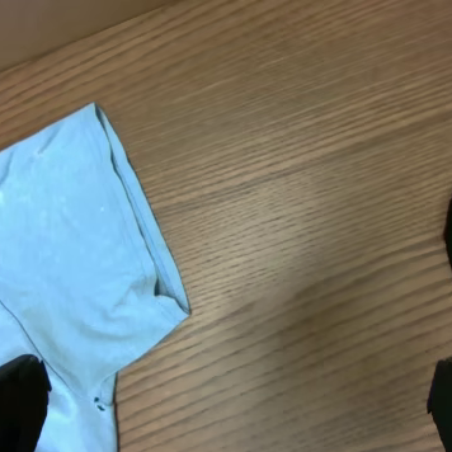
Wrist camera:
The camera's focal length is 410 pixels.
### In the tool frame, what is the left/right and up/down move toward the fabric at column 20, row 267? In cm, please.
Left by 18 cm; down by 9 cm.

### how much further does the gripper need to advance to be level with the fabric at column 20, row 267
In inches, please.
8 in.

